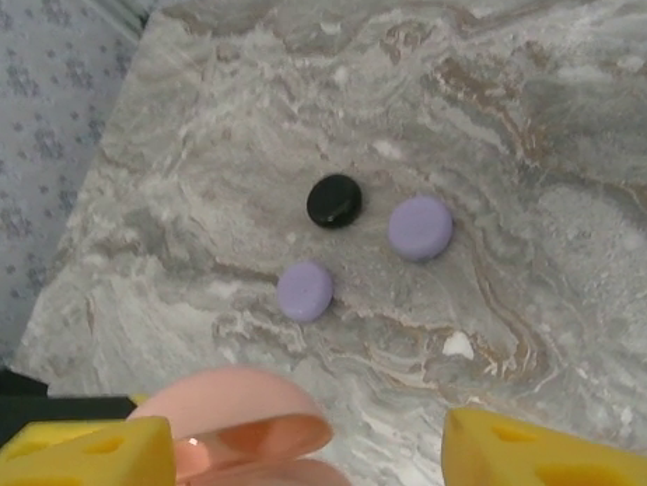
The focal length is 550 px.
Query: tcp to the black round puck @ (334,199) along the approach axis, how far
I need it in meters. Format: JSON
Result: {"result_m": 0.355}
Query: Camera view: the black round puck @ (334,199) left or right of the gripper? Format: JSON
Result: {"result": "right"}
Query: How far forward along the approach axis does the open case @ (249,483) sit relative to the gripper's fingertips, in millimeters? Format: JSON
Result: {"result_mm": 7}
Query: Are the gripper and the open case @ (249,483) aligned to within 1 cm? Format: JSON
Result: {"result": false}
